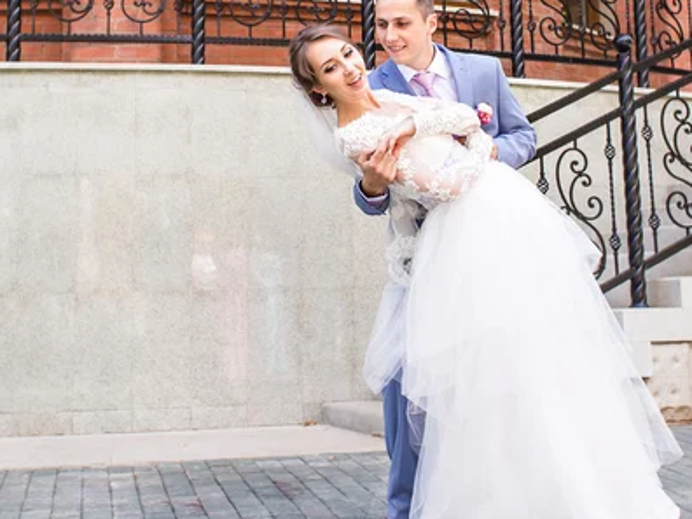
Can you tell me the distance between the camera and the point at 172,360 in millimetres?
6373

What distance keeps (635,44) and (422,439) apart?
6.10m

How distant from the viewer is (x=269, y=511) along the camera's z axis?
13.1ft

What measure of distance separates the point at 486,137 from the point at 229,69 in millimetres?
3637

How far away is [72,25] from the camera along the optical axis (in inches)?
338

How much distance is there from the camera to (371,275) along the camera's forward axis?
21.6 ft

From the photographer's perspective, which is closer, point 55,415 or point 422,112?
point 422,112

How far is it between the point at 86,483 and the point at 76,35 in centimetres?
346

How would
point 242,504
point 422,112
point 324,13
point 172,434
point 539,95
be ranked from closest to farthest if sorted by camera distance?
point 422,112
point 242,504
point 172,434
point 539,95
point 324,13

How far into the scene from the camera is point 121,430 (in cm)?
629

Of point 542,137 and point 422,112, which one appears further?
point 542,137

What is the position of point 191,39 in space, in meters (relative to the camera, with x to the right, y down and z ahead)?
(-1.11, -1.58, 6.90)

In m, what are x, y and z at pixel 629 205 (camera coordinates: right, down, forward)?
(1.83, -0.35, 6.08)

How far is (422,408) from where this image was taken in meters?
3.17

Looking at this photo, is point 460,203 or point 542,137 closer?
point 460,203

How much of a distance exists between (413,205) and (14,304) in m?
3.80

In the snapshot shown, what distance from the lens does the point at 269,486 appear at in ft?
14.8

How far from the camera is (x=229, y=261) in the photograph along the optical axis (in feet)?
21.2

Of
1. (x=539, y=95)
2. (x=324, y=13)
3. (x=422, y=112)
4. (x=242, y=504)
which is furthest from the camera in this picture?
(x=324, y=13)

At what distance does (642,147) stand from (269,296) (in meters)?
3.41

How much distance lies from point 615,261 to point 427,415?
343 cm

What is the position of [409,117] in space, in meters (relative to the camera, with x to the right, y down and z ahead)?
(0.21, -0.47, 3.13)

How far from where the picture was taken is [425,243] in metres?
3.25
